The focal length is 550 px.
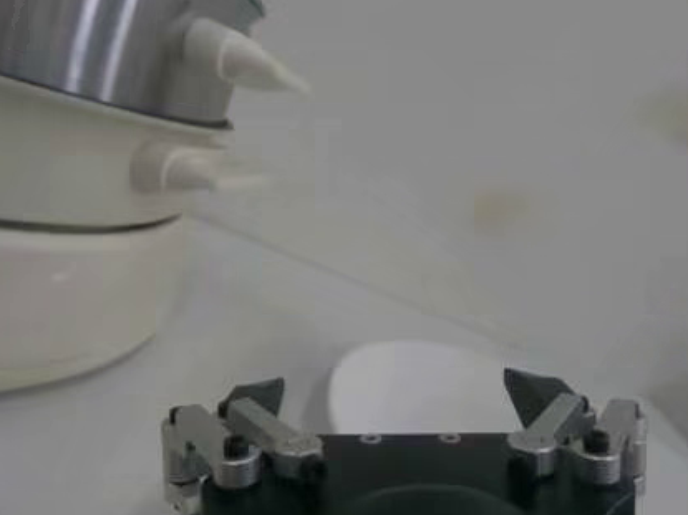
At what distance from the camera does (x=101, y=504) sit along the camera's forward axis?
9.22 inches

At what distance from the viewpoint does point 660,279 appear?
630 millimetres

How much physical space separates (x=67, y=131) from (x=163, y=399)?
0.525 feet

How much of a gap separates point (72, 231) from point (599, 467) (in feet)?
0.77

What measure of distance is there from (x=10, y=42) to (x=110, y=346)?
0.16m

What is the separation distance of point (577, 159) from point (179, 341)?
0.47 metres

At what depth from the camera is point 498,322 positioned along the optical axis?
658mm

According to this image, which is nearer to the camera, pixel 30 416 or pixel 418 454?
pixel 418 454

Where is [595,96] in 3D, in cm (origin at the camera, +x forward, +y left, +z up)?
(59.3, -28.2, 17.9)

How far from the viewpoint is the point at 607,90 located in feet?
1.94

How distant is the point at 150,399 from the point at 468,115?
0.46 metres

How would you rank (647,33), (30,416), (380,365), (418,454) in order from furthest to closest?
1. (647,33)
2. (380,365)
3. (30,416)
4. (418,454)

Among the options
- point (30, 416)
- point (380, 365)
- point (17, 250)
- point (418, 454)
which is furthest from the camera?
point (380, 365)

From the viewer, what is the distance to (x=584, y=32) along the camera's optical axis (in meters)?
0.58

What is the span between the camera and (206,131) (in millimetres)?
287

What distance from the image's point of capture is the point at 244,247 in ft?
2.06

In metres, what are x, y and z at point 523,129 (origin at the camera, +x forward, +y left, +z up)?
(0.609, -0.203, 0.145)

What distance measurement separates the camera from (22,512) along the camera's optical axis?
0.22 m

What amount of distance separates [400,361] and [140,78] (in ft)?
0.91

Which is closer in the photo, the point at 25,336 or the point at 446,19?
the point at 25,336

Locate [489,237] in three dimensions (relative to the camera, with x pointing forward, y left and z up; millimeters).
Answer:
(638, -173, 24)

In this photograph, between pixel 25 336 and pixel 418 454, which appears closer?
pixel 418 454

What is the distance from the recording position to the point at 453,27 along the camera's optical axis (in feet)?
1.95
